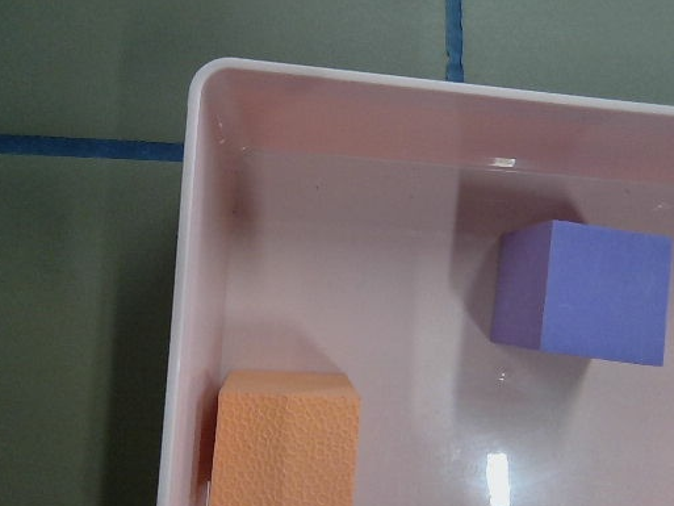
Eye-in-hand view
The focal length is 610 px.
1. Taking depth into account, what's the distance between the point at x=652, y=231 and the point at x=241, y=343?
I get 24.2 cm.
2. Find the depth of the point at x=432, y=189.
It's roughly 33.7 cm from the lens.
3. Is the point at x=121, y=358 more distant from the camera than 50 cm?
Nope.
